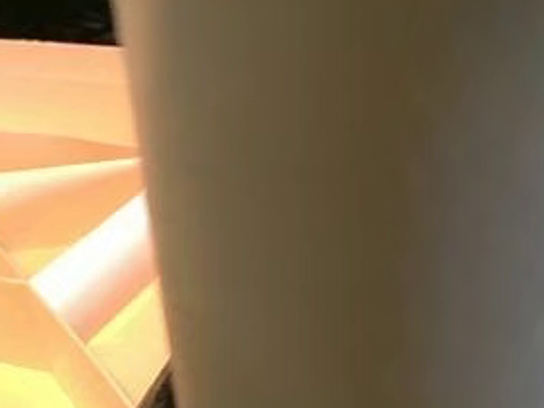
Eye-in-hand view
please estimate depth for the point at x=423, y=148 Approx. 47 mm
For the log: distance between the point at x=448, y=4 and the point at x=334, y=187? Approx. 13 mm
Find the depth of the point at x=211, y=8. Approx. 49 mm
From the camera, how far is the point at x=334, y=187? Approx. 50 mm
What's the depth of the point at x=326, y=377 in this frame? Approx. 54 mm
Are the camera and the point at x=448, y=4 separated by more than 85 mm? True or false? False
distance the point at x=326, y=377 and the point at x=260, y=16 Approx. 25 mm
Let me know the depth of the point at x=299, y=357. Approx. 55 mm
